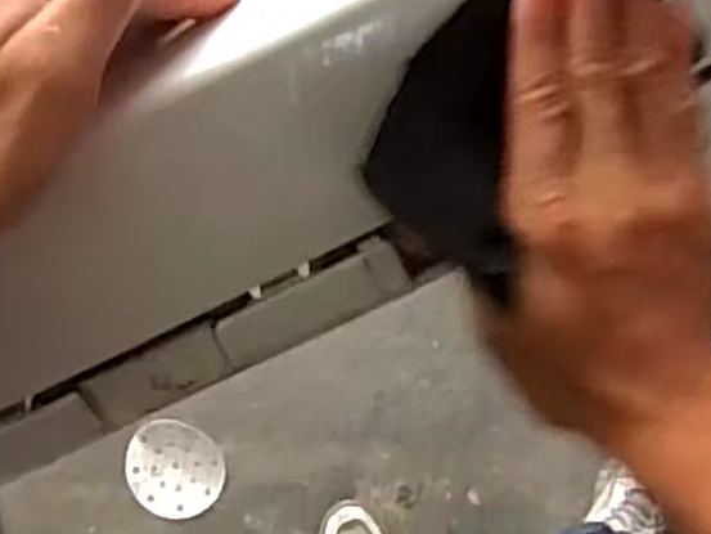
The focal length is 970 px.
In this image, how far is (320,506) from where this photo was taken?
1341 millimetres

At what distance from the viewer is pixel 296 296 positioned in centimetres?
36.0

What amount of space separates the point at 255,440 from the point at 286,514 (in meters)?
0.109

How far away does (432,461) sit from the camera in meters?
1.354

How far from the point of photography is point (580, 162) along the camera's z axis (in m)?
0.323

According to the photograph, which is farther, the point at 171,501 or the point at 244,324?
the point at 171,501

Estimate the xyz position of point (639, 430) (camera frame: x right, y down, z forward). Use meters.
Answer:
(0.093, 0.054, 0.328)

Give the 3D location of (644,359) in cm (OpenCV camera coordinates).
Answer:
(9.3, 3.0, 32.3)

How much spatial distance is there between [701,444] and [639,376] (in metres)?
0.029

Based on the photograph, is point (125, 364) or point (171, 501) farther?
point (171, 501)

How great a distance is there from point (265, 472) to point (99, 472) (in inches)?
9.54

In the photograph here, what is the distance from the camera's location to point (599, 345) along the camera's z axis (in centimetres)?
32.2

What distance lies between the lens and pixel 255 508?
4.439 ft

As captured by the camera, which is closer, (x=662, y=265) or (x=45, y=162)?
(x=45, y=162)

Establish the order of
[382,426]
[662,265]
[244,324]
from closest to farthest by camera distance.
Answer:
[662,265] → [244,324] → [382,426]

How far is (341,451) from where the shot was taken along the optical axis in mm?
1350

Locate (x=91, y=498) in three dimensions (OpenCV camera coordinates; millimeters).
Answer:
(-379, 333, 1369)

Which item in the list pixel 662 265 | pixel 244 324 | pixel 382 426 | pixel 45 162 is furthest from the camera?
pixel 382 426

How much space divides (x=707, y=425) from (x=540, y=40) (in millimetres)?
136

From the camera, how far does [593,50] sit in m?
0.321

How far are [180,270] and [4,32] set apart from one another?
0.450 feet

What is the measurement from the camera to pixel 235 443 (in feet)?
4.468
